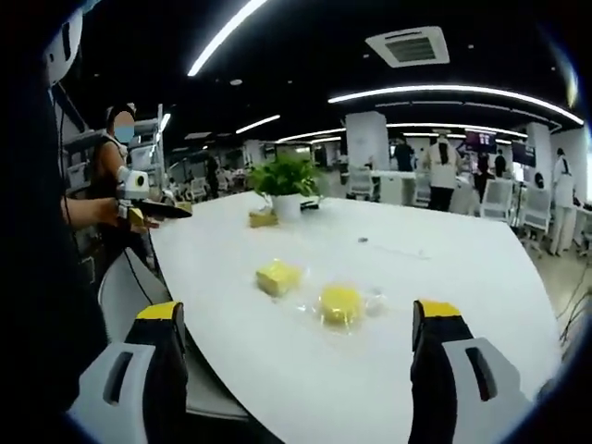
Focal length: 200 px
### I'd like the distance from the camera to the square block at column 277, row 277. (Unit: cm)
Around 42.4 centimeters

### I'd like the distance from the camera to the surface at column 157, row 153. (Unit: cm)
Around 181.6 centimeters

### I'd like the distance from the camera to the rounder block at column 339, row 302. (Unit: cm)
Around 32.9 centimeters

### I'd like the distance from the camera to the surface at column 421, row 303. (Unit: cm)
Around 8.7 centimeters

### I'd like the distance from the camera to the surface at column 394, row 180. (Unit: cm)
Around 286.0 centimeters

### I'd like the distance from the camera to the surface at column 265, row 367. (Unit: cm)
Around 23.7 centimeters

